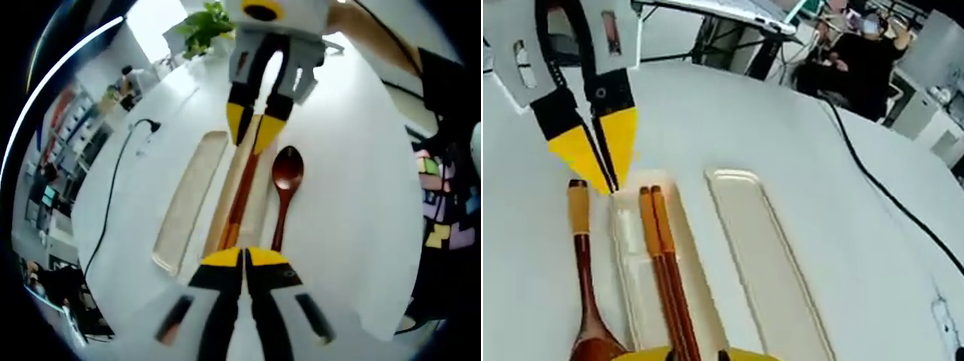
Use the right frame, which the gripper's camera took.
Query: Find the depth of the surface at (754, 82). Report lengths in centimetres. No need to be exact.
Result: About 50cm.
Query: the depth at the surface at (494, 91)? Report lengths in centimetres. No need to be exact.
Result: About 26cm.
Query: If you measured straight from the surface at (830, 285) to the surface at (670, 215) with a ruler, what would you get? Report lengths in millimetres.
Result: About 151mm.
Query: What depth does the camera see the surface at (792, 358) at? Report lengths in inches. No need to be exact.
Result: About 7in.
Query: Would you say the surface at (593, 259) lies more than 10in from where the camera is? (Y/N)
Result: N.
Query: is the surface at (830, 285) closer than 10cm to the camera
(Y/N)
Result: N.
